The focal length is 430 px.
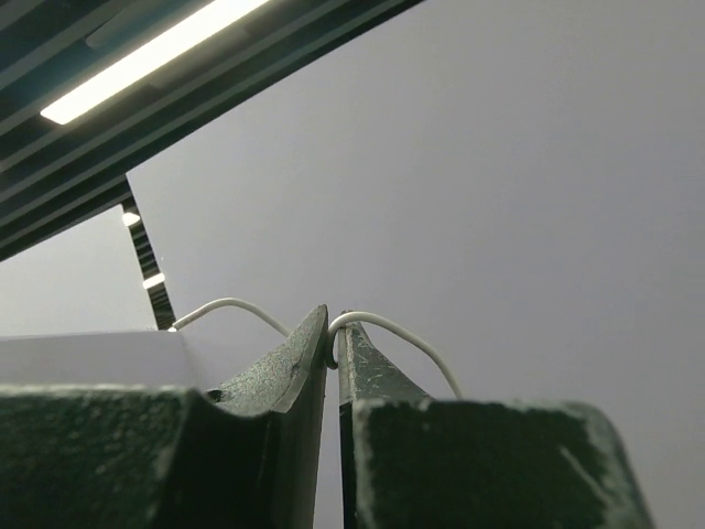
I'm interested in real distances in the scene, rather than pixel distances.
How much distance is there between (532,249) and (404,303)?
189 mm

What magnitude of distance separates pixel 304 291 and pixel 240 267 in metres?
0.119

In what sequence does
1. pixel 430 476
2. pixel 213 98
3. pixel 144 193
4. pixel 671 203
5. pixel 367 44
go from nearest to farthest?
1. pixel 430 476
2. pixel 671 203
3. pixel 367 44
4. pixel 144 193
5. pixel 213 98

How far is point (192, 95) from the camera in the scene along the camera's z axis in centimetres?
177.4

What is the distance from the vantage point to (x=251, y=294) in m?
0.696

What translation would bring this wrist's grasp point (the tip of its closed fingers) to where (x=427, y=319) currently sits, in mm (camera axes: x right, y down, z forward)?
(115, 56, 466)

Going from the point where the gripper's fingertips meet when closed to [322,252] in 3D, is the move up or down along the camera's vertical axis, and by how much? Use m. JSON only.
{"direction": "up", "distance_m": 0.040}

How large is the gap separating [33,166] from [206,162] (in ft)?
5.351

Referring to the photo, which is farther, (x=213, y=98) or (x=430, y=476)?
(x=213, y=98)

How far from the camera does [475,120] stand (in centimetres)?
60.5

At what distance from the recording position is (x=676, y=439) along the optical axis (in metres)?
0.534

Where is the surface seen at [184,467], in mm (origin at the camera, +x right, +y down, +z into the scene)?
(-12, 15, 31)

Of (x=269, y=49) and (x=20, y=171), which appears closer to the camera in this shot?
(x=269, y=49)

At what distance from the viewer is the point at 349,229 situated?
651 mm

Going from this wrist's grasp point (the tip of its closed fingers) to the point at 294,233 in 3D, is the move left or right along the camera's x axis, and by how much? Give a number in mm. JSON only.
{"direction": "left", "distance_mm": 82}

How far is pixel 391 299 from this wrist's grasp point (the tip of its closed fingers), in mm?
487

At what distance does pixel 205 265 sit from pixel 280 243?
142mm

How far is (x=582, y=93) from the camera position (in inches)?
22.44

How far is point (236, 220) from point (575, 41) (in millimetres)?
556

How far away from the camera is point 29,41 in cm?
134.9

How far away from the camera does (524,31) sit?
23.19 inches

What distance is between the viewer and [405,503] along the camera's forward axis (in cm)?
3.0

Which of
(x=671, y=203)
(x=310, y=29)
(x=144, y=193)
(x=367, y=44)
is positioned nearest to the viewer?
(x=671, y=203)

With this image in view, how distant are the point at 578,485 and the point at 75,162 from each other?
2326 mm

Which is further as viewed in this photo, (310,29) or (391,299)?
(310,29)

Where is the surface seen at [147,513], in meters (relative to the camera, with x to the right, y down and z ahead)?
(-0.014, 0.017, 0.029)

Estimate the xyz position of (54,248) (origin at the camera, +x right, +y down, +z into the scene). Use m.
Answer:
(-0.622, -0.040, 0.896)
